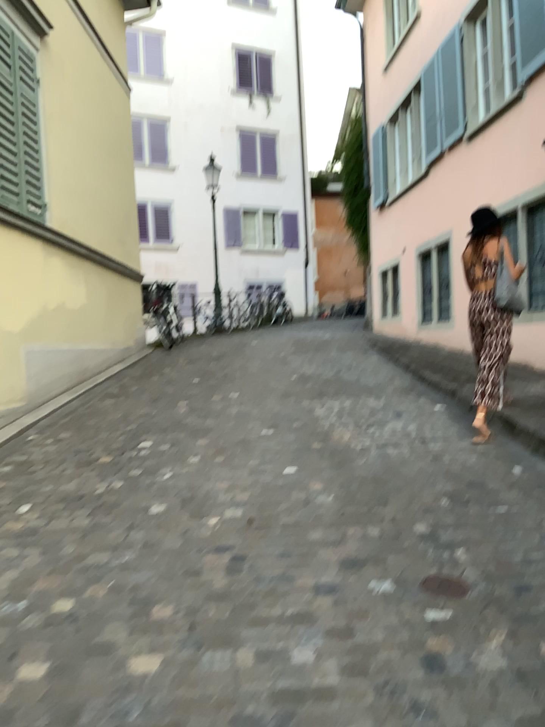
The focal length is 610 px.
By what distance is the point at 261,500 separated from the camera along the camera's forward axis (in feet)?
11.0

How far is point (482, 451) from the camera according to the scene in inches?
158

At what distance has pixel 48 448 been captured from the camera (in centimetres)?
437

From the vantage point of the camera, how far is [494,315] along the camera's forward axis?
177 inches

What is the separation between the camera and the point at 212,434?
15.3 feet

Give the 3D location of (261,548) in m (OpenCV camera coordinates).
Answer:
(-0.05, 0.88, 2.77)

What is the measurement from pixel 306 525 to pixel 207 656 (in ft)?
3.50

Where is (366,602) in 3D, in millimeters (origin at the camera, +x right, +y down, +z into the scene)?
(364, 945, 2330)

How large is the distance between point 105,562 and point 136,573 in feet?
0.63

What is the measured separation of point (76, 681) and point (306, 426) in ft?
10.2

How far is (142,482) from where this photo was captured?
11.9 feet

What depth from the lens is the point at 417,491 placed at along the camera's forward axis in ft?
11.2

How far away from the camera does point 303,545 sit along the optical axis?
9.16ft

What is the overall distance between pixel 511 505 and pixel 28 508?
8.41 feet

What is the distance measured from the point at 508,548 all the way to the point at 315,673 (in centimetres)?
121

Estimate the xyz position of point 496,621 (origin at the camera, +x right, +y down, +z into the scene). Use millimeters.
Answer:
(812, 959, 2188)

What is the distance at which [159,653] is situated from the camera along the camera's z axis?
204cm
